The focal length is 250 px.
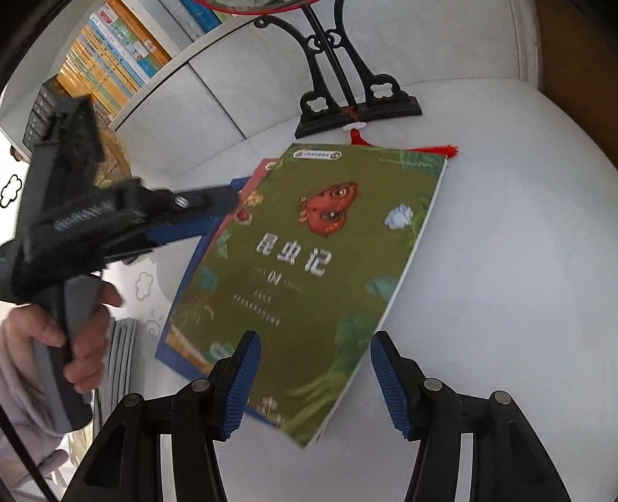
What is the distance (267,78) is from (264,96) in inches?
1.41

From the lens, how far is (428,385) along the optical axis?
68 mm

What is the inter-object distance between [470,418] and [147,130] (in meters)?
0.581

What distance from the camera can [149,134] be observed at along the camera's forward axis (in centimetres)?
38.4

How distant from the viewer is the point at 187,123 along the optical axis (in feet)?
1.277

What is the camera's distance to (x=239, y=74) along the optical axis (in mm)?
321

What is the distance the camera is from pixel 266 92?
35.6 cm

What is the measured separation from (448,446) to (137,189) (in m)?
0.232

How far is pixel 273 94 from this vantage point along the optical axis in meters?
0.360

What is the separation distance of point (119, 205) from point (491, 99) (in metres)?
0.478

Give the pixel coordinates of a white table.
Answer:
(490, 238)

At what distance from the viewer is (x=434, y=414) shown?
0.180ft

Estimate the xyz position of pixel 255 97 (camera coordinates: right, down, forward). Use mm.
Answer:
(-93, -270, 362)

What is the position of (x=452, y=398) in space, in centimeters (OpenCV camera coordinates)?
(4.7, 4.7, 6.0)

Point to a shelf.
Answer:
(165,31)

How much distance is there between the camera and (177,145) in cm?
42.5
